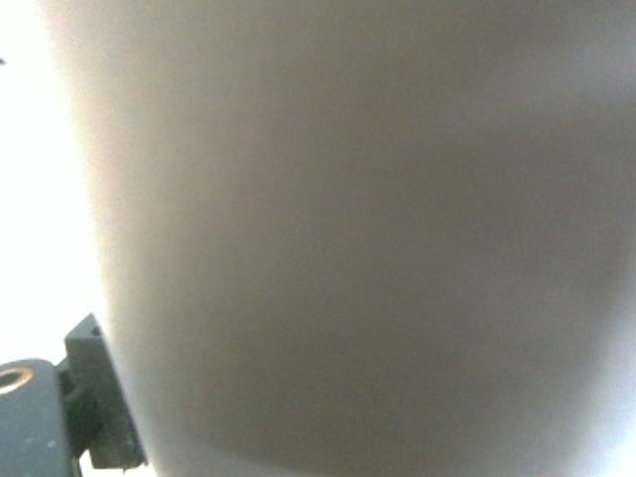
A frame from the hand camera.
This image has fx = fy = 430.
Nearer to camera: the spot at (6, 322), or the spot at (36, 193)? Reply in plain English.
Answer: The spot at (6, 322).
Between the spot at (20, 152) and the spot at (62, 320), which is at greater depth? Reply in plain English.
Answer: The spot at (20, 152).
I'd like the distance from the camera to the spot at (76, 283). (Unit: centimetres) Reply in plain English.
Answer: The depth is 24.6 cm.
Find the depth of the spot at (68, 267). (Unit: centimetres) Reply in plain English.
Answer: Maybe 25.3 cm.
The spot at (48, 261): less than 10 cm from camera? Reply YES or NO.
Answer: NO
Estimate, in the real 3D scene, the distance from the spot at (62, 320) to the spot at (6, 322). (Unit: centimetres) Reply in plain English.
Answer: Around 2.2 cm.
